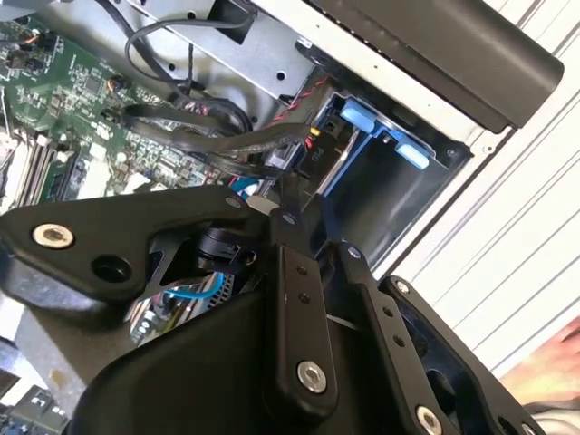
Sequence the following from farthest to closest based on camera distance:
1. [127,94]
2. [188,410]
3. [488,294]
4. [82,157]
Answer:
[488,294] → [82,157] → [127,94] → [188,410]

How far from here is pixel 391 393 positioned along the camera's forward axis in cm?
7.1

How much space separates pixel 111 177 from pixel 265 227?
10.82 inches

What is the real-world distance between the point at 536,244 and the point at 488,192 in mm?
74

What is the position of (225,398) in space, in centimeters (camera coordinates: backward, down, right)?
(-6.2, 3.2, -1.1)

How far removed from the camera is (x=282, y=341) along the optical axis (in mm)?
70

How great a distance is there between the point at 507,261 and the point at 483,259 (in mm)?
23

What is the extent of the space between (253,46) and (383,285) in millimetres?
164

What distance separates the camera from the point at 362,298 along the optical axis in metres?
0.099

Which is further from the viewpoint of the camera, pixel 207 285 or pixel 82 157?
pixel 82 157

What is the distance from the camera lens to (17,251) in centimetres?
6.4

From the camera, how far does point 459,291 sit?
1.212 feet

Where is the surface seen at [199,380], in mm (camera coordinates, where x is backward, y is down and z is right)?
(-63, 29, -16)

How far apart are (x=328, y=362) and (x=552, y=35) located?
327 millimetres

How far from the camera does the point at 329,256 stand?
0.124 meters

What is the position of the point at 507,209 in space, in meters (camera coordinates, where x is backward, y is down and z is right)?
(-0.331, -0.006, 0.203)

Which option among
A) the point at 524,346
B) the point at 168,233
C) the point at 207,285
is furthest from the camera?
the point at 524,346

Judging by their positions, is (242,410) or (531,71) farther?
(531,71)

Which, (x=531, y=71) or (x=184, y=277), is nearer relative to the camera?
(x=184, y=277)

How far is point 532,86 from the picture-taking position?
0.145 meters

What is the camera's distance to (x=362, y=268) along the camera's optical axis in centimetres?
11.7

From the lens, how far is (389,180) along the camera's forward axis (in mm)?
244

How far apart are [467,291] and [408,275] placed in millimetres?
63
